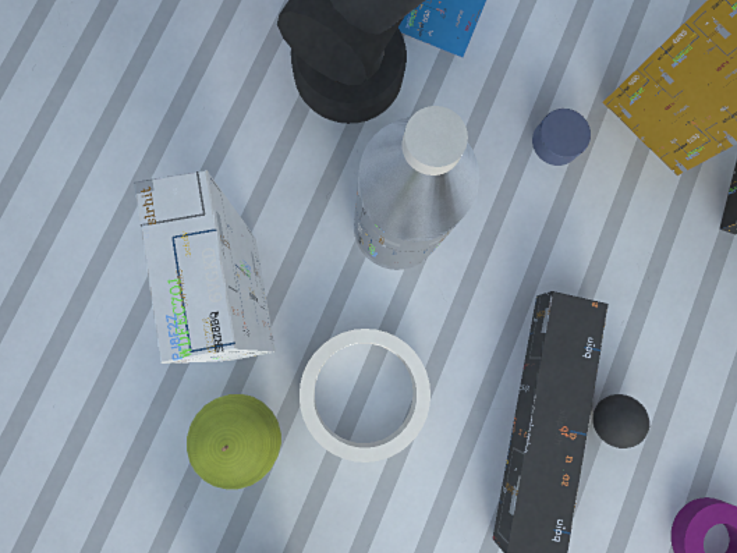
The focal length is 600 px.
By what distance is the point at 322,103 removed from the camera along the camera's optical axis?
461mm

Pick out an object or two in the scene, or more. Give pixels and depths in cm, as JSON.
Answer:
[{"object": "cylinder", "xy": [562, 137], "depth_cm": 47.7}, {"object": "box", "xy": [551, 428], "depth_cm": 43.0}]

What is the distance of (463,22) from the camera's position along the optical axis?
1.501 feet

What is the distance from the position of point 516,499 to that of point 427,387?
9.9cm

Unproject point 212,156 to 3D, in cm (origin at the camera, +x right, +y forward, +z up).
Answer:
(-12.5, 48.3, 9.6)

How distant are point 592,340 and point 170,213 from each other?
0.31 metres

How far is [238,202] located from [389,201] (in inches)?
7.57

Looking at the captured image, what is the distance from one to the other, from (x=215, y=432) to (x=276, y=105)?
0.26 meters

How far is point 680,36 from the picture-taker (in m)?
0.39

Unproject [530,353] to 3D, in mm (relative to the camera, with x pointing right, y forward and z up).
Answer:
(124, 463, -59)

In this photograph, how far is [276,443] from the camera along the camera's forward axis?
16.40 inches

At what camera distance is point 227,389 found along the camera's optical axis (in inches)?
18.10

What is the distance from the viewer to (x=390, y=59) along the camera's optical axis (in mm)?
464

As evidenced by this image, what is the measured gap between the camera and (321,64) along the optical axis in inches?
16.46

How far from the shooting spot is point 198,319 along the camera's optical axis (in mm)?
291
